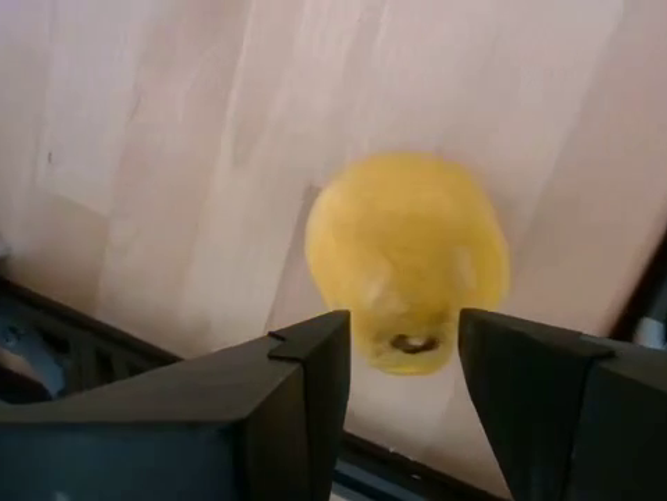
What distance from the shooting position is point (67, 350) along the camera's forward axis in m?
0.238

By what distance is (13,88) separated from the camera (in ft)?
0.767

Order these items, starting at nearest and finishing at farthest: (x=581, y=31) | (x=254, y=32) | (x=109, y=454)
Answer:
(x=109, y=454) → (x=581, y=31) → (x=254, y=32)

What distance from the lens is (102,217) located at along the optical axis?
9.30 inches

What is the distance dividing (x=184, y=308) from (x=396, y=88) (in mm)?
149

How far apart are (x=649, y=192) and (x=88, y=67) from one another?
25.3 centimetres

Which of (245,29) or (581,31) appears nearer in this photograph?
(581,31)

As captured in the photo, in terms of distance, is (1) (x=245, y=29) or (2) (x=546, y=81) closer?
(2) (x=546, y=81)

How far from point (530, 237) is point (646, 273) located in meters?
0.048

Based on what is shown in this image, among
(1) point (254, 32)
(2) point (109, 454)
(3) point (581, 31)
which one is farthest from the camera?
(1) point (254, 32)

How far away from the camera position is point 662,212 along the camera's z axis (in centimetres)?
16.6

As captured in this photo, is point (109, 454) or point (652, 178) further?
point (652, 178)

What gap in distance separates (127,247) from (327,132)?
0.397ft

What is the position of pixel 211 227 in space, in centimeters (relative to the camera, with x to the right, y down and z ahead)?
(-5.8, -1.1, 21.9)

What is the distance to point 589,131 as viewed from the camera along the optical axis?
0.168 meters

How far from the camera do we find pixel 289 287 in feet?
0.705

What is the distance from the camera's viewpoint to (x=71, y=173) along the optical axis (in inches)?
9.27

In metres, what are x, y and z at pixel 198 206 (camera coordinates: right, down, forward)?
(-0.064, -0.021, 0.219)

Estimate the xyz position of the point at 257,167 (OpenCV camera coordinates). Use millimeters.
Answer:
(-34, -37, 206)

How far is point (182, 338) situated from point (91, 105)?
0.406 ft

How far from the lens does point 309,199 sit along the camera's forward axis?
0.203m

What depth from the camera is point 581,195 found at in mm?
173

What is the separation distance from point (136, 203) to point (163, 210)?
0.049 ft
